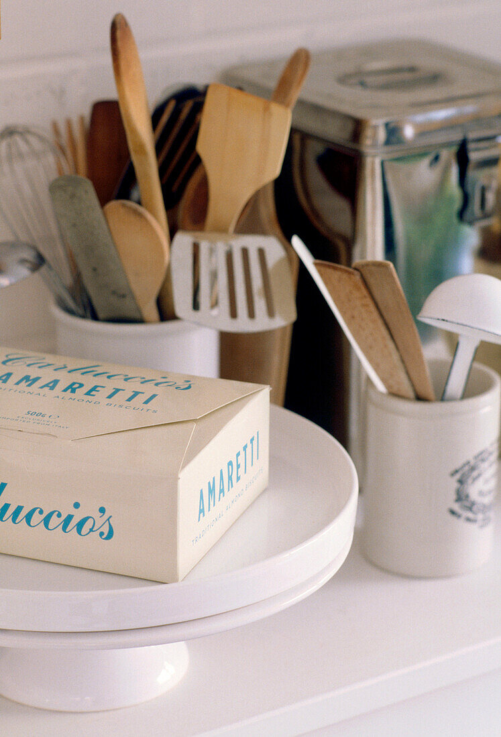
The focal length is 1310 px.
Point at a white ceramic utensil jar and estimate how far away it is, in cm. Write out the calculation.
Position in the image: (140, 344)
Opposite edges: (56, 331), (218, 354)
Span in the image = √((218 − 56)² + (354 − 331)²) = 164 px
Actual span ≈ 11.7 cm
Depth = focal length × actual span ÷ span in the image = 1310 × 11.7 ÷ 164 = 93.5 cm
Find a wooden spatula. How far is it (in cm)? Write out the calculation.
Position in the image: (139, 130)
Opposite edges: (117, 13), (172, 316)
Span in the image = √((172 − 117)² + (316 − 13)²) = 308 px
Actual span ≈ 21.1 cm
Depth = focal length × actual span ÷ span in the image = 1310 × 21.1 ÷ 308 = 89.7 cm
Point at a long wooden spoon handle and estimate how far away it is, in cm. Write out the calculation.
Position in the image: (398, 321)
Opposite edges: (373, 260), (432, 400)
Span in the image = √((432 − 373)² + (400 − 260)²) = 152 px
Actual span ≈ 10.5 cm
Depth = focal length × actual span ÷ span in the image = 1310 × 10.5 ÷ 152 = 90.5 cm
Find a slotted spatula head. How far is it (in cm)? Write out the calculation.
Position in the image: (233, 282)
Opposite edges: (170, 264), (293, 299)
Span in the image = √((293 − 170)² + (299 − 264)²) = 128 px
Actual span ≈ 8.9 cm
Depth = focal length × actual span ÷ span in the image = 1310 × 8.9 ÷ 128 = 91.1 cm
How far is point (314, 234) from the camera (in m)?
1.080
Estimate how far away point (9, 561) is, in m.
0.784
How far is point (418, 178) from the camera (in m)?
1.049
